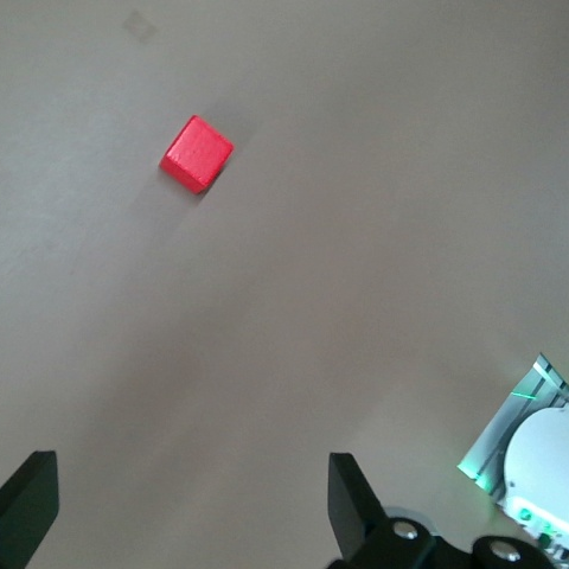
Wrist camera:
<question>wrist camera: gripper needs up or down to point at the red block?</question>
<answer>Up</answer>
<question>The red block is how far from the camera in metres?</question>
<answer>0.424 metres</answer>
